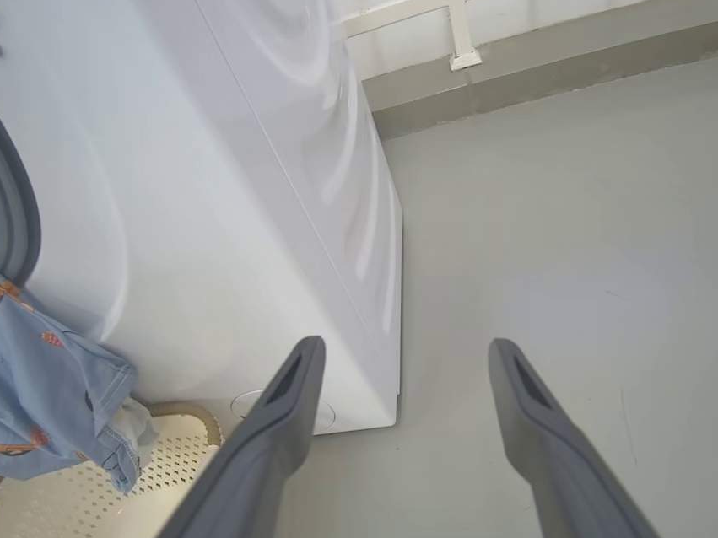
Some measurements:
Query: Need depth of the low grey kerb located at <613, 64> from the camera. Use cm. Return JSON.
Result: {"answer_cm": 73.5}
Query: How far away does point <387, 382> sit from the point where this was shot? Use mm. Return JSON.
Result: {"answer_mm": 405}
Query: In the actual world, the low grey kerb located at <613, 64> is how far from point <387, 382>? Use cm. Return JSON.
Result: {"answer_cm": 74.9}
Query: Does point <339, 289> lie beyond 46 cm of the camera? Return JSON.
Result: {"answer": false}
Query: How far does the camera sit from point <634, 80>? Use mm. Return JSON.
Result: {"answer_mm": 743}
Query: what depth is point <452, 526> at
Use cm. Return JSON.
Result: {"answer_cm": 33.4}
